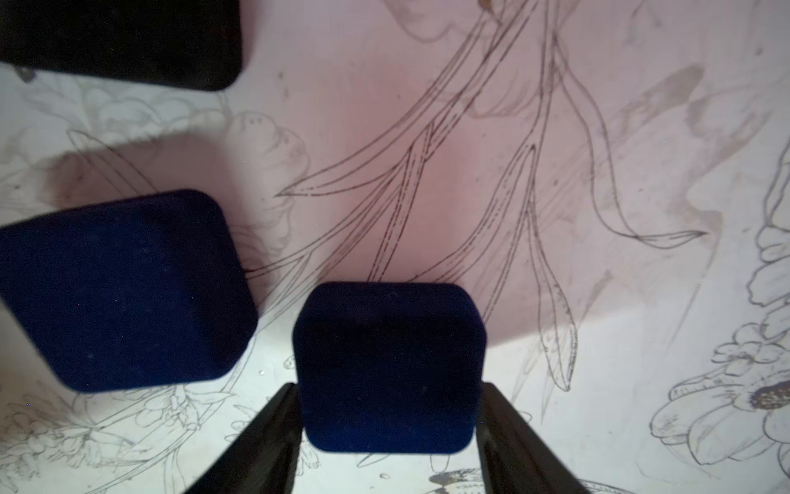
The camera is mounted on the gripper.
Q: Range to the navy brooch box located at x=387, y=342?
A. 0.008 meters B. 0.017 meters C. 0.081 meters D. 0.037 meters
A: C
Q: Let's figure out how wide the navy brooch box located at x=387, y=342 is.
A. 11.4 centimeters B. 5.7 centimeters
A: B
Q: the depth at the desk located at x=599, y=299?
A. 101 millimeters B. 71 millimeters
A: A
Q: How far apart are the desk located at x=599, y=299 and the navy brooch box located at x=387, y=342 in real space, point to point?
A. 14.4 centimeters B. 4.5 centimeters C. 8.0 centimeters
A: C
